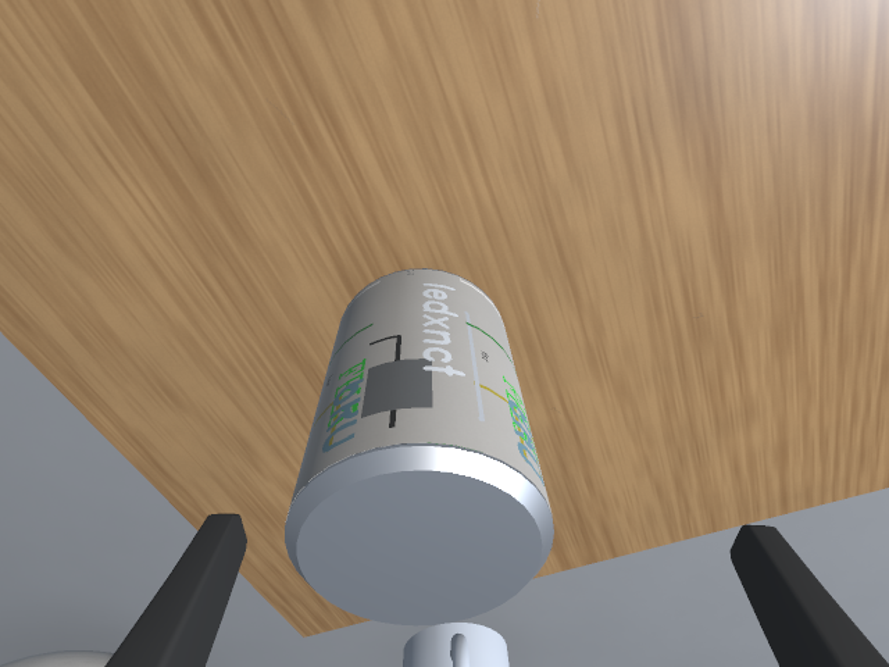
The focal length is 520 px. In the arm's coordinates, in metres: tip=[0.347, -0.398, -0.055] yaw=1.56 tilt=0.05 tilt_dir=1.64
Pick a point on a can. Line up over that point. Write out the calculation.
Can: pixel (420, 460)
Where the gripper would land: (480, 462)
Error right in the image ≈ -0.015 m
Error up in the image ≈ 0.002 m
Image right, in the arm's axes = (cos(yaw), sin(yaw)) = (cos(1.56), sin(1.56)) = (0.011, 1.000)
Image up, in the arm's axes = (-sin(yaw), cos(yaw)) = (-1.000, 0.011)
Move = error right × image right + error up × image up = -0.015 × (0.011, 1.000) + 0.002 × (-1.000, 0.011) = (-0.002, -0.015) m
Goal = tip + move = (0.347, -0.398) + (-0.002, -0.015) = (0.345, -0.413) m
Distance to move = √((-0.002)² + (-0.015)²) = 0.015 m
Lined up to begin with (within 0.02 m)? 0.015 < 0.02, so yes
